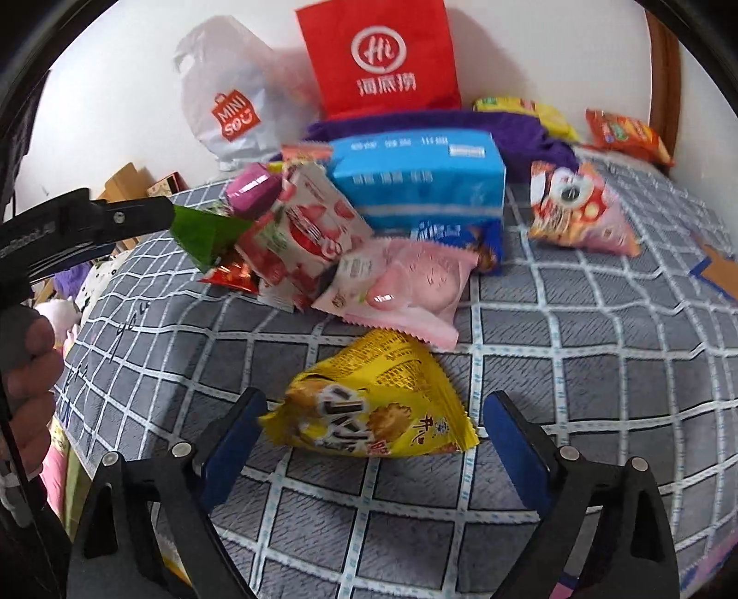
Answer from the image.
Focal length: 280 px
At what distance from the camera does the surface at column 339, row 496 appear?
Around 4.4 inches.

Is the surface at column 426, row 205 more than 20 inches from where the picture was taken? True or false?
false

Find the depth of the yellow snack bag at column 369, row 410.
That's 3.7 inches.

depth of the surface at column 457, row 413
Depth: 4.6 inches.

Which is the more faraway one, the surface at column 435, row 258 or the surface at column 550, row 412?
Probably the surface at column 435, row 258.

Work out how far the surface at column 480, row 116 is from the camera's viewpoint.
The depth is 13.4 inches.

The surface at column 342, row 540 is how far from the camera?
It's 3.8 inches away.

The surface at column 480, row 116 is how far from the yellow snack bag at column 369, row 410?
It comes to 17.7 inches.

